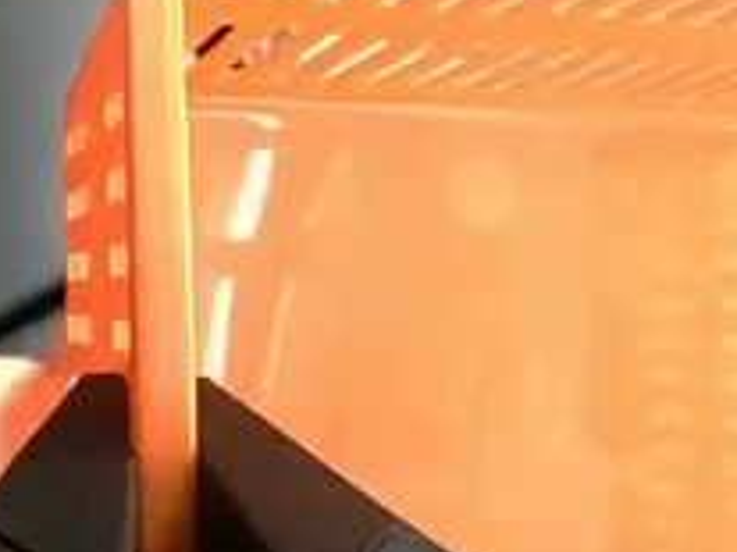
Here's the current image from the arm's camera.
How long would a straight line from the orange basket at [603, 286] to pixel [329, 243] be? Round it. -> 2 inches
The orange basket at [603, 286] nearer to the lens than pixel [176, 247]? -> no
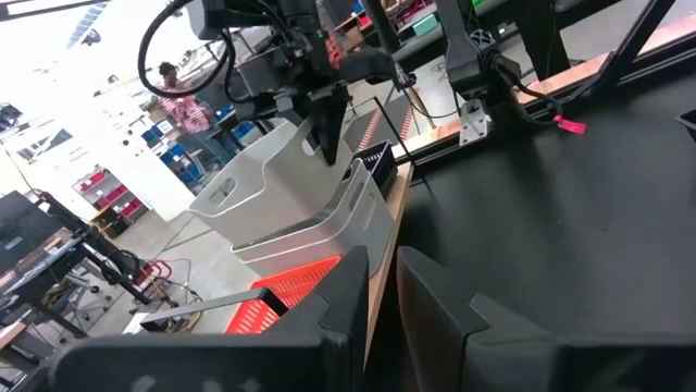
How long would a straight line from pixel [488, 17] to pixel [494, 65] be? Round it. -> 16 inches
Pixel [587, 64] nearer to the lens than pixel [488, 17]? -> yes
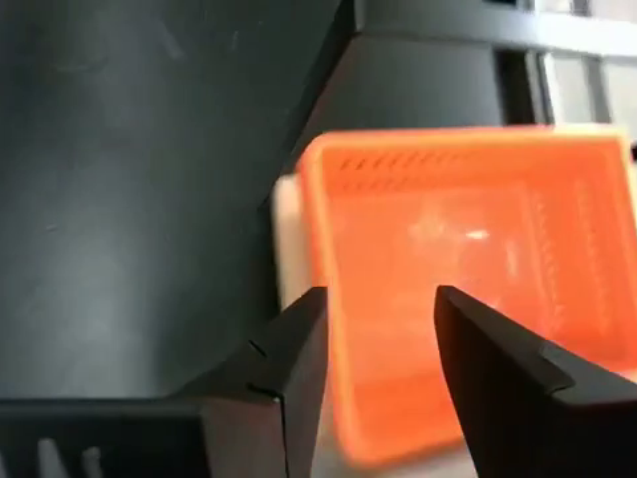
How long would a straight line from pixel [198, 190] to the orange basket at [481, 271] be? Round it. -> 7 inches
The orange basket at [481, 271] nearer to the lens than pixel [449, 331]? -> no
